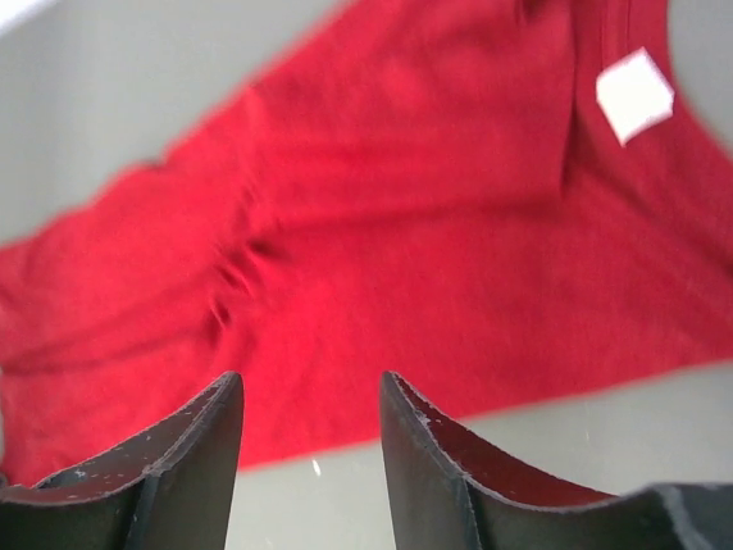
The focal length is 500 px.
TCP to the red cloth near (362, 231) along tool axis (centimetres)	13
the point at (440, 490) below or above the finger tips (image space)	below
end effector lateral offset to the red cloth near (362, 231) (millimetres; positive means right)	26
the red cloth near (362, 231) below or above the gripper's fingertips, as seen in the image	above
